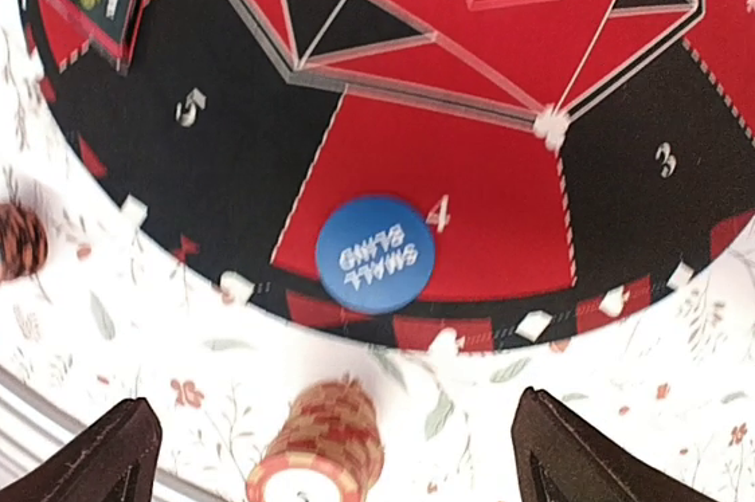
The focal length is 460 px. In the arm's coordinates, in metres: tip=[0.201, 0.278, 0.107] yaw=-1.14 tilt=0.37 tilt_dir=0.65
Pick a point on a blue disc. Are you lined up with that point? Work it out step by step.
Blue disc: pixel (376, 244)
Where the gripper would land: (350, 300)
Error right in the picture: about 0.012 m
Error up in the picture: about 0.023 m
Picture right, in the arm's axes = (cos(yaw), sin(yaw)) = (cos(-1.14), sin(-1.14)) = (0.418, -0.909)
Picture up, in the arm's axes = (-sin(yaw), cos(yaw)) = (0.909, 0.418)
Move = error right * picture right + error up * picture up = 0.012 * (0.418, -0.909) + 0.023 * (0.909, 0.418) = (0.026, -0.001) m
Target = tip + move = (0.201, 0.278) + (0.026, -0.001) = (0.227, 0.277) m
Distance to move = sqrt(0.026^2 + (-0.001)^2) = 0.026 m
Lined up (within 0.02 m)? 0.026 >= 0.02, so no
